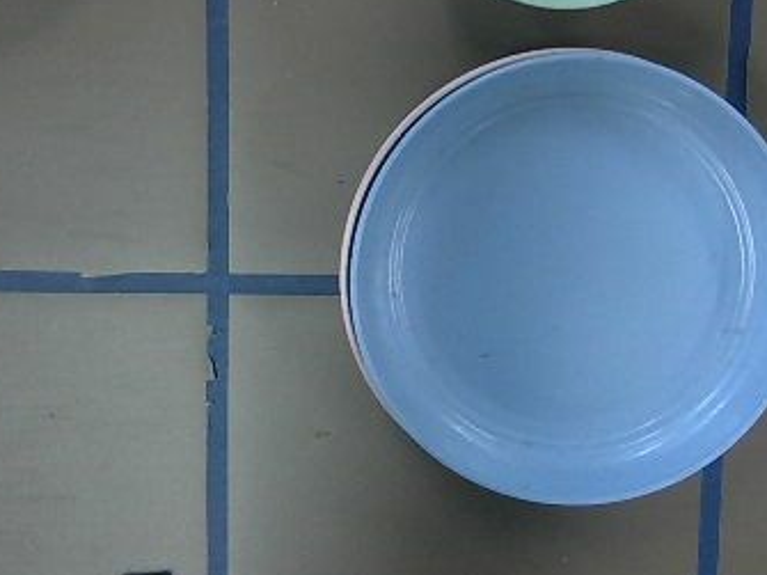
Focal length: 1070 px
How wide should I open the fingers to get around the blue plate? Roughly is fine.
21 cm
